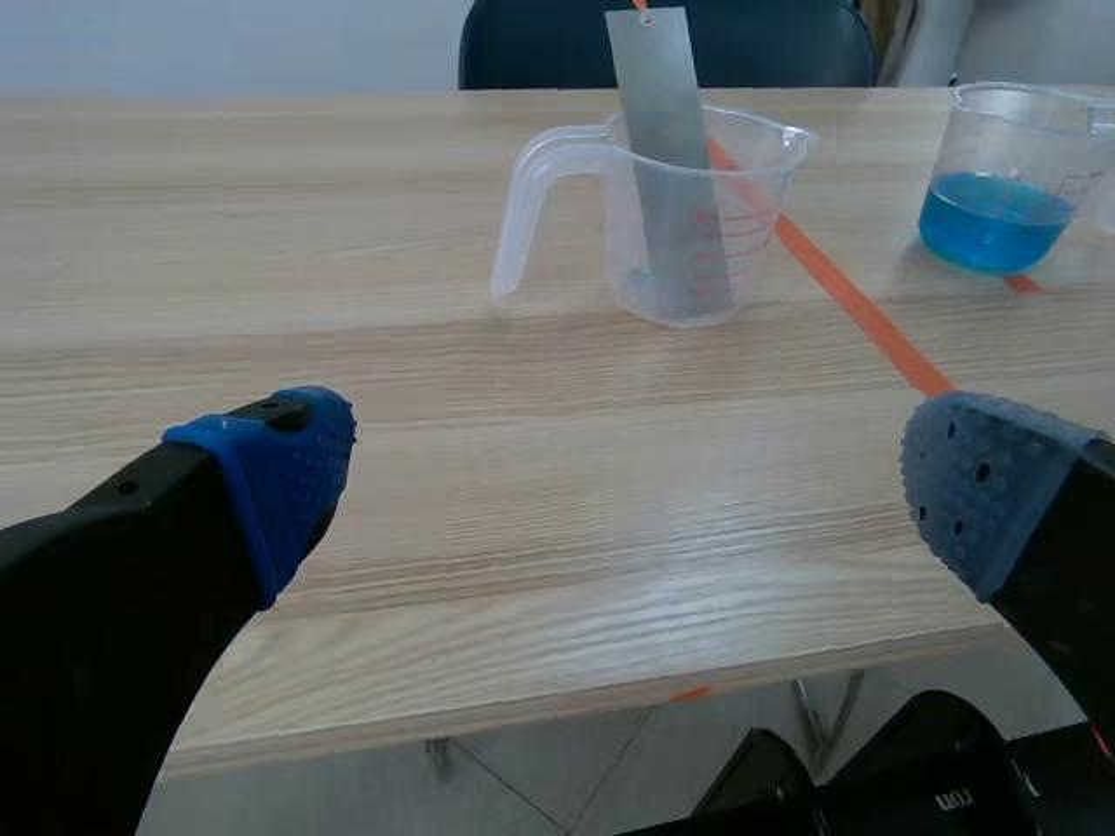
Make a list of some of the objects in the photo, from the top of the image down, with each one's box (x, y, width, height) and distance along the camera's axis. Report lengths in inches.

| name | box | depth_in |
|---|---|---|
| dark blue chair | [458, 0, 418, 89] | 27.9 |
| gray metal strip | [605, 7, 128, 312] | 13.2 |
| clear plastic measuring cup | [920, 82, 195, 191] | 14.6 |
| clear plastic measuring cup | [491, 108, 324, 219] | 12.2 |
| orange tape strip | [709, 139, 246, 258] | 13.4 |
| orange tape strip | [1002, 273, 40, 21] | 16.0 |

